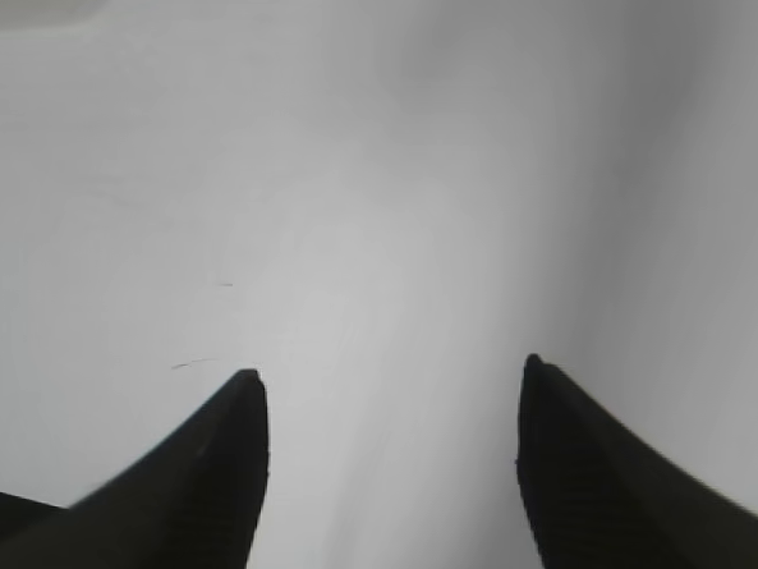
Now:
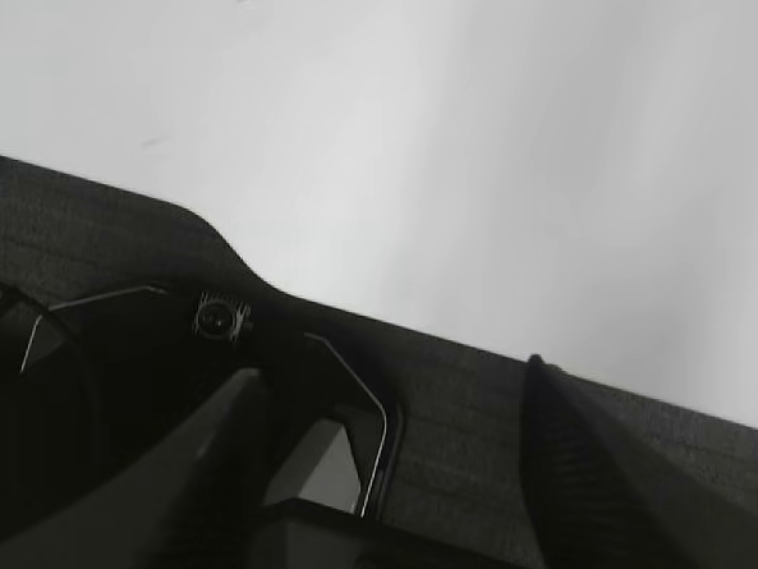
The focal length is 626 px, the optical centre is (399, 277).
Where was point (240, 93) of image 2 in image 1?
hidden
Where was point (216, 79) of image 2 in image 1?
hidden
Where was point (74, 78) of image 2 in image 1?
[63, 436]
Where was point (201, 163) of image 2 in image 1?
hidden
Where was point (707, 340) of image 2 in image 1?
out of view
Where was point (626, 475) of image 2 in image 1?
on the gripper
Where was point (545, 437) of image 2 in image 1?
on the gripper
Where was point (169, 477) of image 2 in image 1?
on the gripper
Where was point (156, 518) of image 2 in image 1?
on the gripper
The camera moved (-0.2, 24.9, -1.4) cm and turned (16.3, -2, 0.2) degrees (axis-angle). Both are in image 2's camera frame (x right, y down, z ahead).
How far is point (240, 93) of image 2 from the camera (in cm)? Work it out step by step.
In image 1: hidden, so can't triangulate
Depth by eye ≈ 28.6 cm
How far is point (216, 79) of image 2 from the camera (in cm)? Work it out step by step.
In image 1: hidden, so can't triangulate
Depth by eye ≈ 28.6 cm
